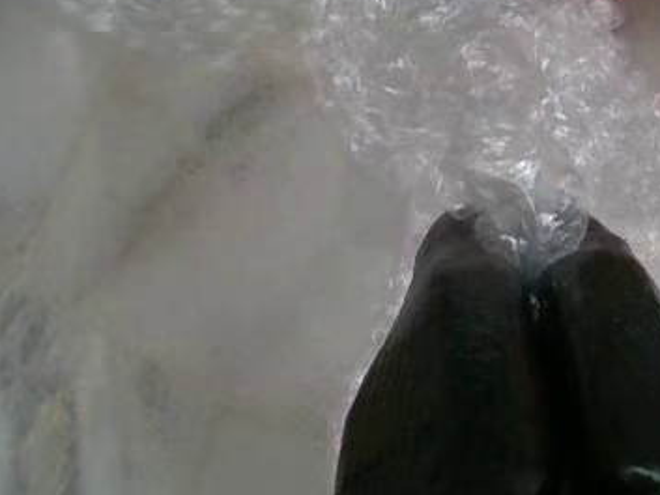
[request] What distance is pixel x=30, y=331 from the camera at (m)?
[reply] 0.765 m.
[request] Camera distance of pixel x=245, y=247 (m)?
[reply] 0.713 m.
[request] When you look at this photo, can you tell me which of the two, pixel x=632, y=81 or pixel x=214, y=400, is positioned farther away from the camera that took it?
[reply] Pixel x=214, y=400.
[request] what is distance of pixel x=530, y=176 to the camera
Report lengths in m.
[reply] 0.095 m.
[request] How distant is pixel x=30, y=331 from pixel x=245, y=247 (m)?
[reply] 0.232 m.
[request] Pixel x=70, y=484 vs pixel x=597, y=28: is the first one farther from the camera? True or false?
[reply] True.
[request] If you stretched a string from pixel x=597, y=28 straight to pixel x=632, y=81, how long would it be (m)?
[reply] 0.010 m.
